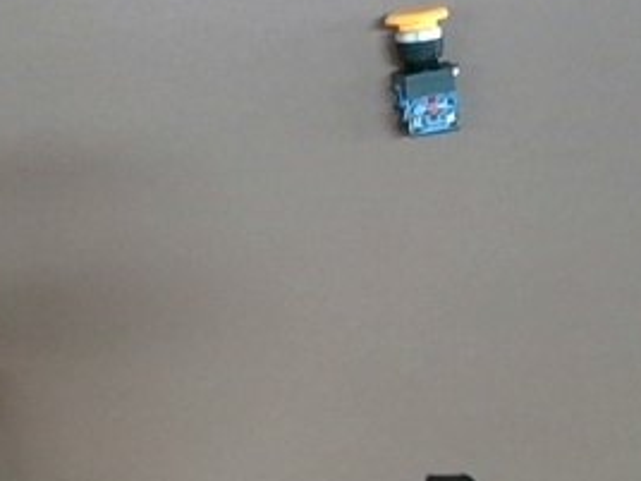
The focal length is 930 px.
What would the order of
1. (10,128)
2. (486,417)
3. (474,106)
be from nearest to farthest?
(10,128) < (474,106) < (486,417)

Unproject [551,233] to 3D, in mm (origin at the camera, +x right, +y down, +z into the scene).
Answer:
(152, -6, 642)

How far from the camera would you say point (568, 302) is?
0.66 m

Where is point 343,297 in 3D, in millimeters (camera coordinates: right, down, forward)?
(14, 37, 627)

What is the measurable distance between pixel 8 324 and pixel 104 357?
66mm

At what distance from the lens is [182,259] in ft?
1.97

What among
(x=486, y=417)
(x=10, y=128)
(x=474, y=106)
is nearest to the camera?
(x=10, y=128)

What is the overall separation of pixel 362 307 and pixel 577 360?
15.7 cm

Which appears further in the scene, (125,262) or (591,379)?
(591,379)

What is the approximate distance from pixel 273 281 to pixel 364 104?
0.426ft

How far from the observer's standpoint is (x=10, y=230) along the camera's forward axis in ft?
1.89

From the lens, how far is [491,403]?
664 millimetres

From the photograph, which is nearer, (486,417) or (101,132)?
(101,132)

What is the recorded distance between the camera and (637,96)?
630mm

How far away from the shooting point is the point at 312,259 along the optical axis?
2.024 ft

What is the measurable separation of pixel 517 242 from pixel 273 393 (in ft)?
0.63

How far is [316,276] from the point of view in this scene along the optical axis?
62.0 centimetres

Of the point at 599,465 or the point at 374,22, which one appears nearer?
the point at 374,22

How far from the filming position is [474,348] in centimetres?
65.2

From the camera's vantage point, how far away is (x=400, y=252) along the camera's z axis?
627 millimetres

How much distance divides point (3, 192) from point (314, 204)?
0.20 metres

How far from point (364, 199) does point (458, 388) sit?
149 mm

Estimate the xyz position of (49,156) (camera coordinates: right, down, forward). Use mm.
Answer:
(-172, -53, 569)
